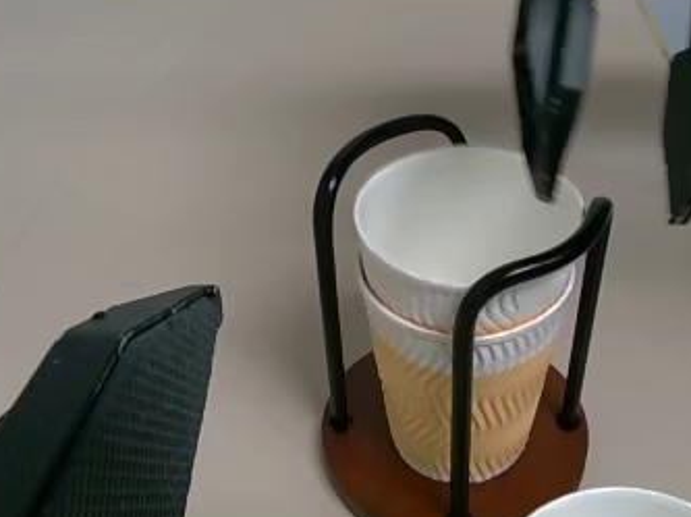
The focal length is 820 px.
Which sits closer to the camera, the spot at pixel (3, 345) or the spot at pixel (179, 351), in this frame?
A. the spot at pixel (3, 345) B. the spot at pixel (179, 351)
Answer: B
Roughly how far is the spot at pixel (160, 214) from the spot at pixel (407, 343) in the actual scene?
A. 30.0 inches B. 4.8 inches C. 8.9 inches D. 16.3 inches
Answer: C
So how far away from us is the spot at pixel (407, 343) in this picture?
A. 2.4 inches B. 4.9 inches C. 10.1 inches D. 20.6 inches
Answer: C
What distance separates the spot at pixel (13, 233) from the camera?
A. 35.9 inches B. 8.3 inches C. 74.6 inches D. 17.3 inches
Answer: D
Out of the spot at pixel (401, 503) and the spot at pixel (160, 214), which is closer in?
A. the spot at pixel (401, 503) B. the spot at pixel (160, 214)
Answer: A
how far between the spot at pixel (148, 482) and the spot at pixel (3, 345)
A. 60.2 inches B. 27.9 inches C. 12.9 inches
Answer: C
